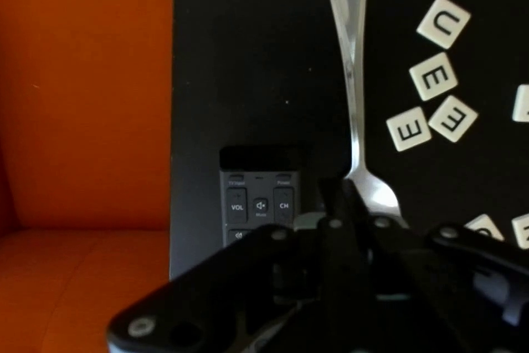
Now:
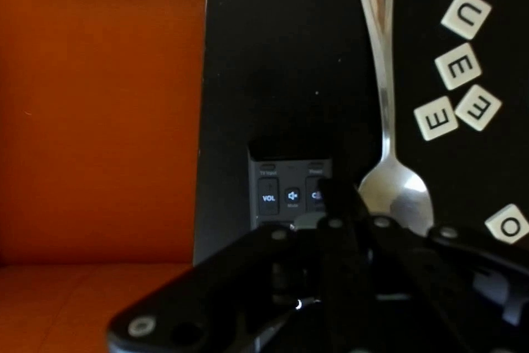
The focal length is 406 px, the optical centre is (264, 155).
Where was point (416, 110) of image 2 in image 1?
[388, 121]
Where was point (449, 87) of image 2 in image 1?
[423, 98]
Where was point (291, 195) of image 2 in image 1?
[259, 204]
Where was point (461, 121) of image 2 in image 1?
[435, 133]
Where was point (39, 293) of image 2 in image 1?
[54, 259]
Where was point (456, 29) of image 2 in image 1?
[432, 38]
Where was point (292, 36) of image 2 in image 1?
[261, 44]
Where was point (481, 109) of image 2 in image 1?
[456, 121]
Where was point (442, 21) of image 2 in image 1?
[418, 30]
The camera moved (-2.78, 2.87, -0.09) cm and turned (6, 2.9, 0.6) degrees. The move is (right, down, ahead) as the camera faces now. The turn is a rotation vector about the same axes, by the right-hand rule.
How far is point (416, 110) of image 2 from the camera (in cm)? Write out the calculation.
In image 1: (388, 121)
Lens distortion: small
Corrected for the turn = (388, 121) rotated by (-6, -2.9, -0.6) degrees = (365, 163)
Disparity in y = 163 - 110 = 53 px
Pixels from centre = 163 - 155 = 8 px
Depth = (focal length × move down - pixels from centre × move ahead) / disparity = (406 × 2.87 - 8 × (-0.09)) / 53 = (1165.22 - (-0.72)) / 53 = 1165.94 / 53 = 22.0 cm
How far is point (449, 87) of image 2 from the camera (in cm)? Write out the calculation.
In image 1: (423, 98)
Lens distortion: small
Corrected for the turn = (423, 98) rotated by (-6, -2.9, -0.6) degrees = (398, 140)
Disparity in y = 140 - 87 = 53 px
Pixels from centre = 140 - 155 = -15 px
Depth = (focal length × move down - pixels from centre × move ahead) / disparity = (406 × 2.87 - (-15) × (-0.09)) / 53 = (1165.22 - 1.35) / 53 = 1163.87 / 53 = 22.0 cm
